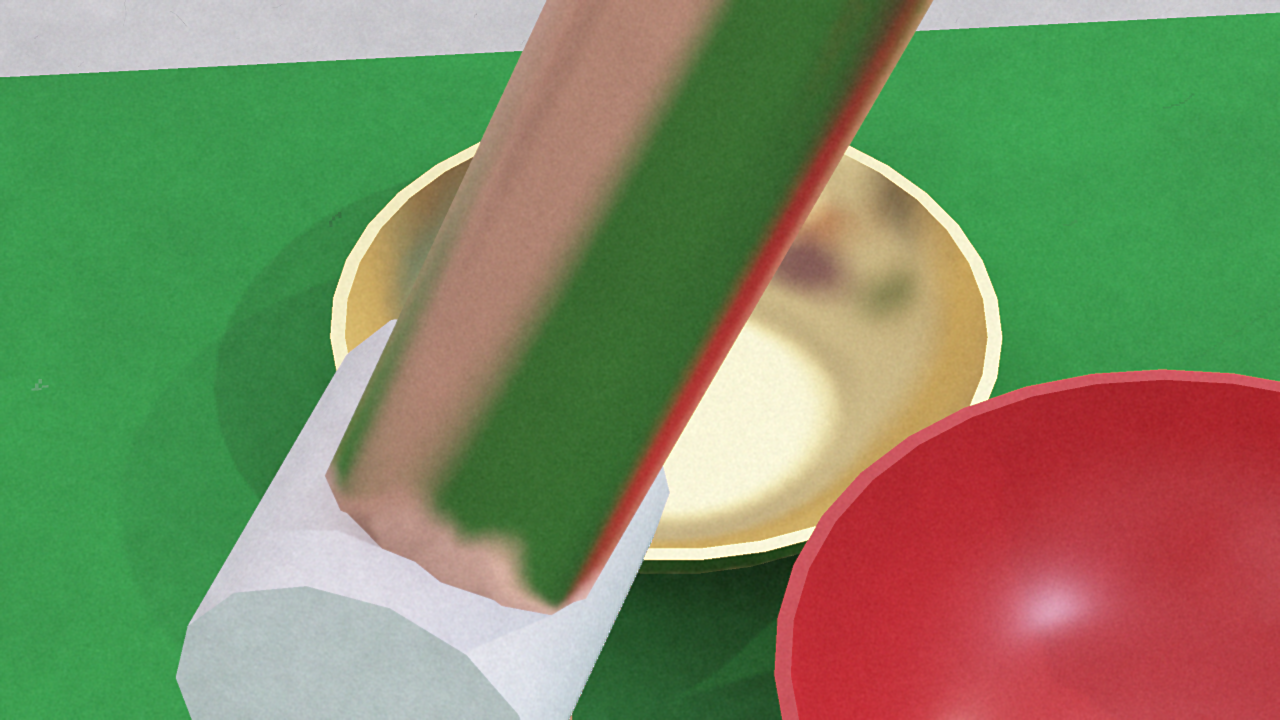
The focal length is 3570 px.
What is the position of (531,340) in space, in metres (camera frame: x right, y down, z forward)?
(-0.013, -0.002, 0.443)

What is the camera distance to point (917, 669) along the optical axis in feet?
2.305

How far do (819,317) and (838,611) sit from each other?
0.119 metres

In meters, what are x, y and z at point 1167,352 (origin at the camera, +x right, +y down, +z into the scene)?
(0.118, -0.002, 0.795)

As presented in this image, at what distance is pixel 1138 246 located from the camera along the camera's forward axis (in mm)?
821

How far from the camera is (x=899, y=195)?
78.7cm

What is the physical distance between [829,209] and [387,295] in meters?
0.102

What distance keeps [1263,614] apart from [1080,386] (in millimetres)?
60

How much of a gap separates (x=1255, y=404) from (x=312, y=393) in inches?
8.13

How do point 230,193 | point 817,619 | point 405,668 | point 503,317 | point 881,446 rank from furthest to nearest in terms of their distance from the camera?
point 230,193, point 881,446, point 817,619, point 405,668, point 503,317

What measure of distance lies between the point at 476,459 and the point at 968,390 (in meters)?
0.300

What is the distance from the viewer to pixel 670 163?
16.36 inches

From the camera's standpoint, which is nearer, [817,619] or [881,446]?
[817,619]

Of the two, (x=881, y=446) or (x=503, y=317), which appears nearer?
(x=503, y=317)

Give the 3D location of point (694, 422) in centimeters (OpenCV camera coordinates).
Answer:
(1.2, 1.4, 77.1)

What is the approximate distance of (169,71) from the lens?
864 mm

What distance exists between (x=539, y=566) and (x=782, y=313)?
0.325 metres

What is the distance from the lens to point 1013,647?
0.715m

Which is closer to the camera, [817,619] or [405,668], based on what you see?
[405,668]

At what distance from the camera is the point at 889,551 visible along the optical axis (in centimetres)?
70.1

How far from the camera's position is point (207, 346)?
79.3 cm

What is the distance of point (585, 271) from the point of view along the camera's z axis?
0.431 m

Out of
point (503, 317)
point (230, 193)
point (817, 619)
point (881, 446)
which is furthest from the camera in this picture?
point (230, 193)
